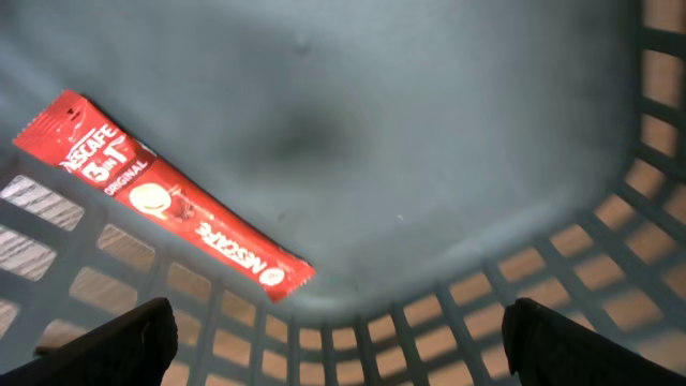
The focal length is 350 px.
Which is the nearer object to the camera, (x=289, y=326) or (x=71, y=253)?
(x=71, y=253)

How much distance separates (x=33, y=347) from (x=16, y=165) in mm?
68

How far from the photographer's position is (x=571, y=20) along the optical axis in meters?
0.151

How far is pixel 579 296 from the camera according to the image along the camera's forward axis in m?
0.206

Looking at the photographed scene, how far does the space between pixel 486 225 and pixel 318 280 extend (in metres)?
0.118

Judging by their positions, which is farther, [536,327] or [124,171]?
[124,171]

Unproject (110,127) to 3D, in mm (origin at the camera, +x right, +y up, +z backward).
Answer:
(-95, 27, -141)

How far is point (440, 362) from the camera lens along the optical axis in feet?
0.723

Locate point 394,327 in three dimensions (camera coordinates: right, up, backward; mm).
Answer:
(36, -94, -245)

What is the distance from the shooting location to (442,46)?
0.489ft

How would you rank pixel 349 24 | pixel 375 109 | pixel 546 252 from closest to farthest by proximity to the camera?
1. pixel 349 24
2. pixel 375 109
3. pixel 546 252

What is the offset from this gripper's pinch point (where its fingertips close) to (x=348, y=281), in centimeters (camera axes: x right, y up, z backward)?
(0.4, -2.7, -14.7)

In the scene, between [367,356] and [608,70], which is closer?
[608,70]

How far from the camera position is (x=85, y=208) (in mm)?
148

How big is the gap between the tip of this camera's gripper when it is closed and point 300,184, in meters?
0.097

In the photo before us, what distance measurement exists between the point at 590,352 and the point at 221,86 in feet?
0.476

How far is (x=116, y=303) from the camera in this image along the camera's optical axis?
14.4 centimetres

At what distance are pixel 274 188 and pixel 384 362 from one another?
0.144 metres

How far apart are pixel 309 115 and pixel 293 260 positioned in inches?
3.76

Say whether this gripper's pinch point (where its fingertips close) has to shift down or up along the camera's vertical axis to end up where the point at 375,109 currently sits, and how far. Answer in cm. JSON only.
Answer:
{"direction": "up", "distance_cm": 7.3}

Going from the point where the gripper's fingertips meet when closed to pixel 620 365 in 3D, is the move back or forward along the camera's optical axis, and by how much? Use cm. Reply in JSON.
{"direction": "back", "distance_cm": 3.5}

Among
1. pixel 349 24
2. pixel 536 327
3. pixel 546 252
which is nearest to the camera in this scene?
pixel 536 327

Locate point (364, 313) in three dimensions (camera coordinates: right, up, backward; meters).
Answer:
(0.016, -0.089, -0.259)

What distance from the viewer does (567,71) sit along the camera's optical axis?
0.546 feet

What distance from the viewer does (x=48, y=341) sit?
4.68 inches

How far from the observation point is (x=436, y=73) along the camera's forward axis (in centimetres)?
15.6

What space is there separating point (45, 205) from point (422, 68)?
165 mm
